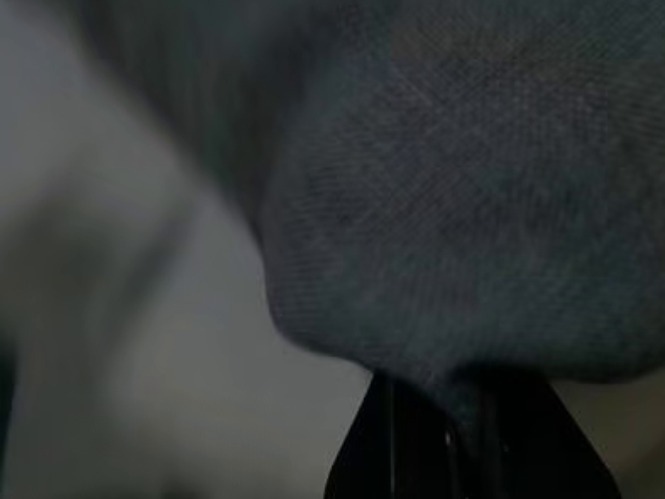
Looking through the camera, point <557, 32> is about 8 centimetres away.
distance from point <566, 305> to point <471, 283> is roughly 1 centimetre
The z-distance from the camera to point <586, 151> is 8 centimetres.
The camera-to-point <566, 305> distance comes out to 8 centimetres.
